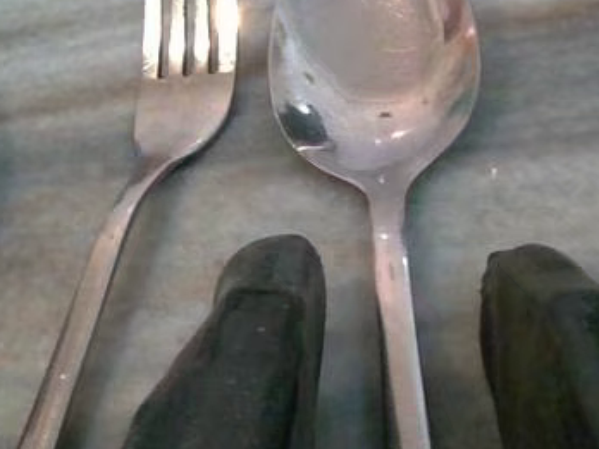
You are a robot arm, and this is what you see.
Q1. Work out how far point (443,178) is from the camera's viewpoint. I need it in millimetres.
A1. 120 mm

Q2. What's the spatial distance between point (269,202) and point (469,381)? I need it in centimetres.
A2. 5.0 cm

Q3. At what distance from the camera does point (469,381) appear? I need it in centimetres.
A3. 9.8 cm

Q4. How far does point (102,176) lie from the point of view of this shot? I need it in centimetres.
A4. 13.1 cm

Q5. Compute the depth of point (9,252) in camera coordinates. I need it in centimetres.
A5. 12.7 cm

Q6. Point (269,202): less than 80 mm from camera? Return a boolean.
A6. false

